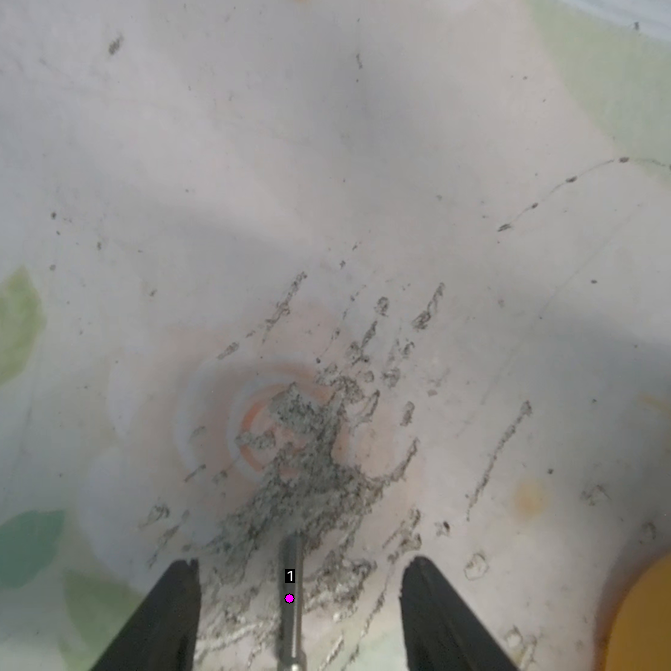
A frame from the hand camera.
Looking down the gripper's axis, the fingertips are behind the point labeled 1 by 1.0 centimeters.
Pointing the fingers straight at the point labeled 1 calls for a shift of 0.3 centimeters to the left and 2.8 centimeters down.
